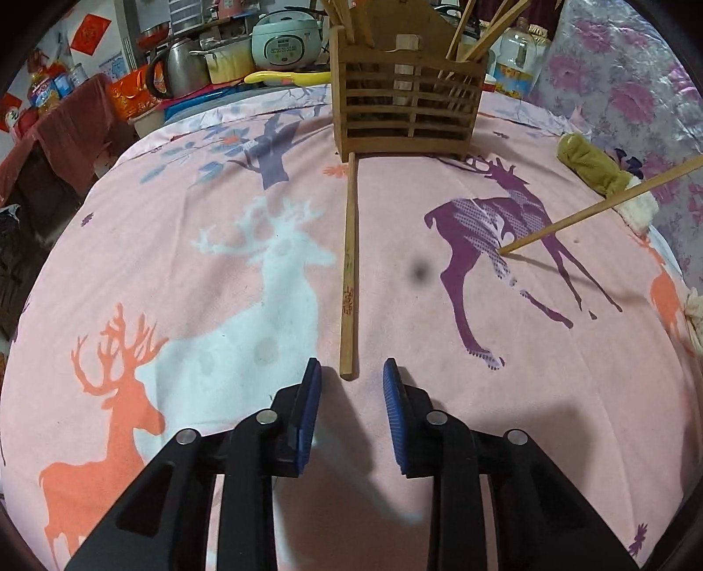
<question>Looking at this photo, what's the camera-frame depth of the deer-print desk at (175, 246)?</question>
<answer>171 mm or so.</answer>
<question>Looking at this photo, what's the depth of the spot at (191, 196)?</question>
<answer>205 mm or so.</answer>
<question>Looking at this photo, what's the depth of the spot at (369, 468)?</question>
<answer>102 mm or so.</answer>
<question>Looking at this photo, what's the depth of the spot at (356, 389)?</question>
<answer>123 mm or so.</answer>
